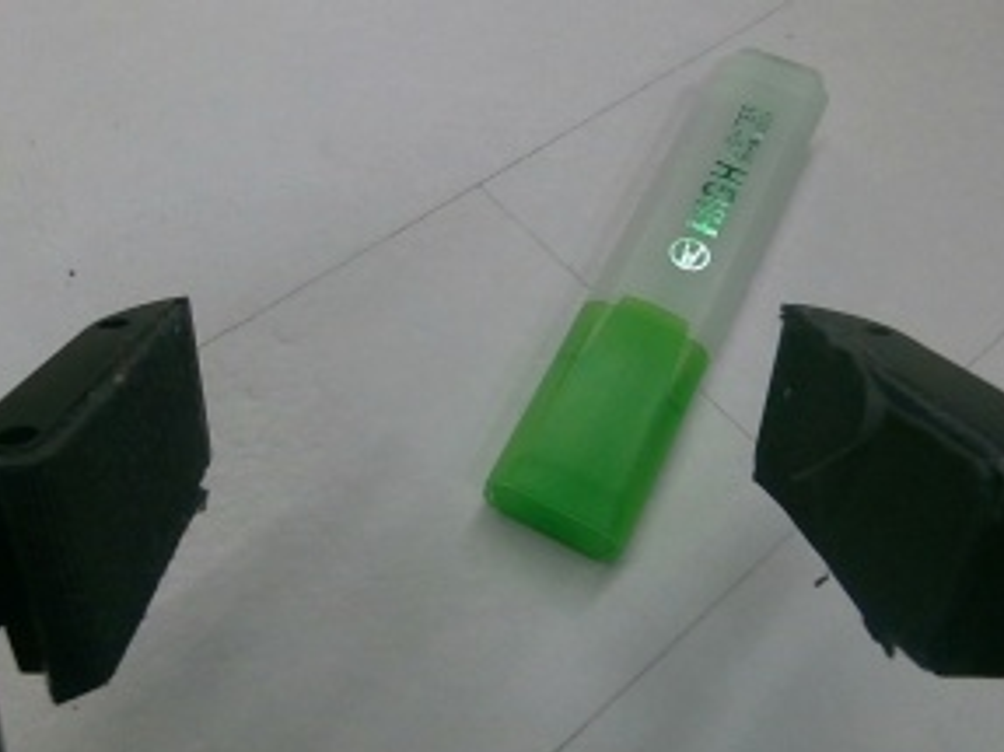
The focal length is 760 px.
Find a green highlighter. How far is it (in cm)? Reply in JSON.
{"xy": [578, 463], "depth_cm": 12.4}
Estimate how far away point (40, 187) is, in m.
0.16
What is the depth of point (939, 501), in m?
0.07
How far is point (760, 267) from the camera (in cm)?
15.5
